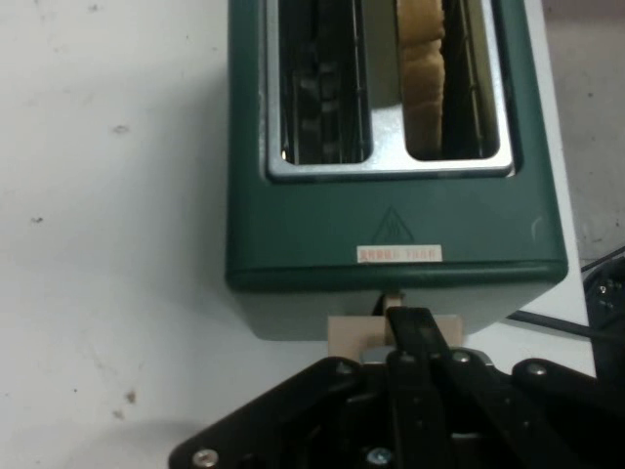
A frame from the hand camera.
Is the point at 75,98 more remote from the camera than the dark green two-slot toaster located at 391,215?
yes
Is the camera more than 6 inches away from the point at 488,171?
yes
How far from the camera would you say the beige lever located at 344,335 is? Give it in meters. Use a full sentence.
The range from the camera to the beige lever located at 344,335 is 0.217 meters.
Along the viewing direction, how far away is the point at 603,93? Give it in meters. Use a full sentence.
From where the picture was taken, the point at 603,93 is about 1.053 meters away.
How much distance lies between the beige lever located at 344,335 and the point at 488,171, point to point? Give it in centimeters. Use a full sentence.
The vector from the beige lever located at 344,335 to the point at 488,171 has a length of 8.2 centimeters.
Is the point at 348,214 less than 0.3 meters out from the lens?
yes
